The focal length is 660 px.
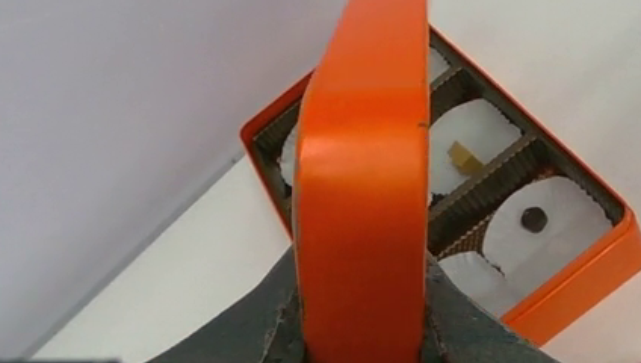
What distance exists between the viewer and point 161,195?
0.703 meters

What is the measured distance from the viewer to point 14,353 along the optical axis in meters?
0.731

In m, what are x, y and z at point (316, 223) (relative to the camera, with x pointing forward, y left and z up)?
(0.087, 0.000, -0.005)

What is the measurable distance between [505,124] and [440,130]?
59 millimetres

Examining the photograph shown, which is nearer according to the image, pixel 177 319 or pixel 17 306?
pixel 177 319

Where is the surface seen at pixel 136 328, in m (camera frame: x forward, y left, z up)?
(0.646, 0.174, -0.141)

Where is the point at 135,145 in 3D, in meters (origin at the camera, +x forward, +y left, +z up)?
(0.661, 0.180, 0.035)

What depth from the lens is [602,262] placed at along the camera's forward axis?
0.384 meters

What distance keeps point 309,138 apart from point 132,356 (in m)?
0.591

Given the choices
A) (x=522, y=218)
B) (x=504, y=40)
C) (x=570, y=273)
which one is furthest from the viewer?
(x=504, y=40)

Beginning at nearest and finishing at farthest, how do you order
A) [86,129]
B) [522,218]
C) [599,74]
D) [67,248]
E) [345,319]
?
[345,319] → [522,218] → [599,74] → [86,129] → [67,248]

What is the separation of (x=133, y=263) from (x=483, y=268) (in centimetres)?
39.0

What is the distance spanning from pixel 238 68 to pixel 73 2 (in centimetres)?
16.4

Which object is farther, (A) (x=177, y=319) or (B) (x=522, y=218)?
(A) (x=177, y=319)

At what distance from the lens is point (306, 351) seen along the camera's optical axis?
0.306 ft

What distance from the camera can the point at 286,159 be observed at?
0.613 meters

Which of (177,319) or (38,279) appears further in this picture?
(38,279)

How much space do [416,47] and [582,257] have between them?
309 millimetres

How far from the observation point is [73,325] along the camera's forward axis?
0.698 m

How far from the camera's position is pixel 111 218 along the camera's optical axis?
69.3cm

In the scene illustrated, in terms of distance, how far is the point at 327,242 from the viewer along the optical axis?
8.8 cm

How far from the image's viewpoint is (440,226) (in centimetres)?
47.4

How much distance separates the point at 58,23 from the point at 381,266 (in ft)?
1.820
